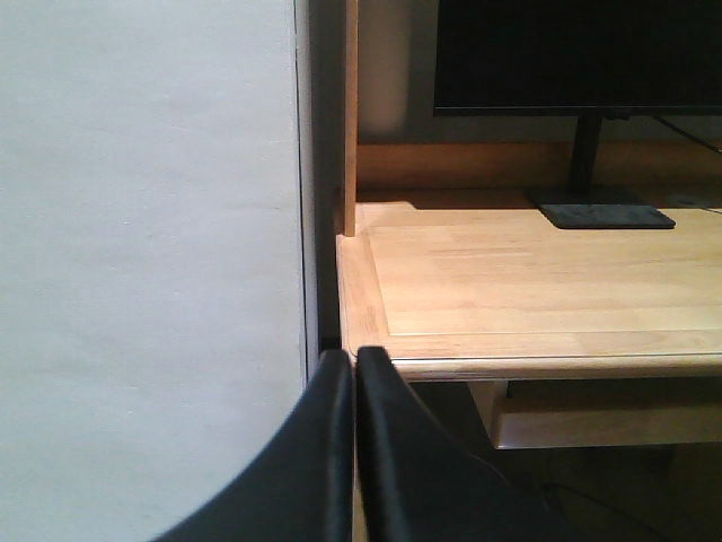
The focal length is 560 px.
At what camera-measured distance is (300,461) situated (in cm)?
7.5

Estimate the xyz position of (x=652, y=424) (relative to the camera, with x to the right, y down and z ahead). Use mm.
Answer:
(299, 175, 558)

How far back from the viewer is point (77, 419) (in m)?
0.783

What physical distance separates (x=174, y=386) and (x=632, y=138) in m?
0.896

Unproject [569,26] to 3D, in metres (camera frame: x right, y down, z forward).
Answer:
(0.295, -0.297, 0.758)

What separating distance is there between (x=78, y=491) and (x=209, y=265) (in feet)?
1.323

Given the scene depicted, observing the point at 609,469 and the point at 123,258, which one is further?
the point at 609,469

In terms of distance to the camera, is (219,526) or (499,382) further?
(499,382)

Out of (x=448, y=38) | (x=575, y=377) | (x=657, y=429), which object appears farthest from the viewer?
(x=448, y=38)

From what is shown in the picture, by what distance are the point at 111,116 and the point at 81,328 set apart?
0.315 metres

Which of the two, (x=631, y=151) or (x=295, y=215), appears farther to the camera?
(x=631, y=151)

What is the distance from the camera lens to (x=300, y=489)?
0.224 feet

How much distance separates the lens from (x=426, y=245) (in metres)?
0.755

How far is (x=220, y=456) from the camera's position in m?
0.837

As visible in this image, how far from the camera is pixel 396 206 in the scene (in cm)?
89.9

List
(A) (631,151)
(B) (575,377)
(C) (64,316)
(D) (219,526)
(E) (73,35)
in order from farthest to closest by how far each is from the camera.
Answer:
(A) (631,151), (C) (64,316), (E) (73,35), (B) (575,377), (D) (219,526)

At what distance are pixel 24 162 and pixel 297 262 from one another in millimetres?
370

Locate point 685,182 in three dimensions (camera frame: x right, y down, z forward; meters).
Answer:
(0.603, -0.116, 1.015)

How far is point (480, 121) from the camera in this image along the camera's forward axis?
0.996 m

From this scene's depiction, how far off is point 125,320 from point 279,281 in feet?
0.753

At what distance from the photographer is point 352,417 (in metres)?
0.096

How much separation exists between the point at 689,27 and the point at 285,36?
552 millimetres

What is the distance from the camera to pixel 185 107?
0.697 meters
